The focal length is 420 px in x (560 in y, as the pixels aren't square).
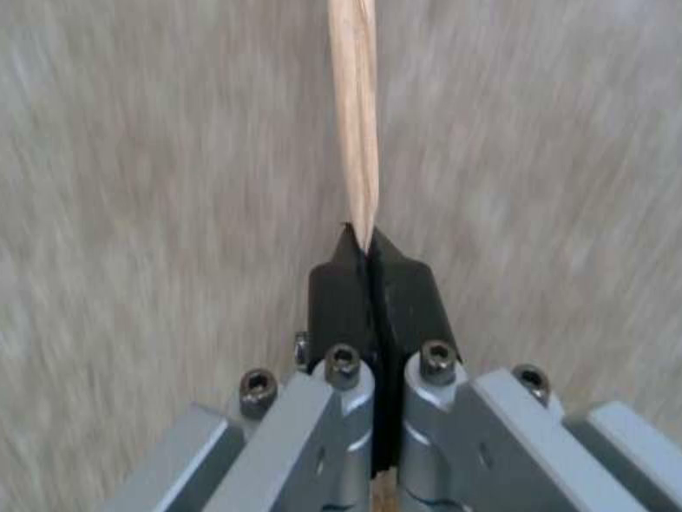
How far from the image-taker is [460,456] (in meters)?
0.085

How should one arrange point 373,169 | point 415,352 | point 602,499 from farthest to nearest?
point 373,169 > point 415,352 > point 602,499

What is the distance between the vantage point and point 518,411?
7.3cm

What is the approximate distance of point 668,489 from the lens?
2.50 inches

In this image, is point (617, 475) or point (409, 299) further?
point (409, 299)

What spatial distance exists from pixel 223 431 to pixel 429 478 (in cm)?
4.8

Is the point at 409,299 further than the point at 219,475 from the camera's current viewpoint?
Yes

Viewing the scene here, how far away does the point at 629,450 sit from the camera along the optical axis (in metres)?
0.069

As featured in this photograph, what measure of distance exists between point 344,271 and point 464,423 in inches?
1.88

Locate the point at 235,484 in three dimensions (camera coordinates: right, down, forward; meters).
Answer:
(-0.016, 0.026, 0.063)

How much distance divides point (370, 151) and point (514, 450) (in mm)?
82

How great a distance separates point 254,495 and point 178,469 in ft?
0.046

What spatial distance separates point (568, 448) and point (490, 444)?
13mm

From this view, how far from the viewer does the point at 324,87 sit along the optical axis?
16.4 cm

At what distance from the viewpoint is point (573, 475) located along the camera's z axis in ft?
0.205

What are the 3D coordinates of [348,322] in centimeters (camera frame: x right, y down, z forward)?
(0.2, 1.2, 10.4)

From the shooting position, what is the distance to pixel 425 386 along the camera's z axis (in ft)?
0.296

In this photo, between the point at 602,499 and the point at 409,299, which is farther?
the point at 409,299

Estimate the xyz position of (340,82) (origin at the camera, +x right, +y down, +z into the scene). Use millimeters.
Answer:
(0, -41, 132)

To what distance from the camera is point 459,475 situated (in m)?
0.087

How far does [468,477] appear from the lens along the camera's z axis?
0.084 m

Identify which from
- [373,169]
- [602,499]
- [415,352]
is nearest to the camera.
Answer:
[602,499]
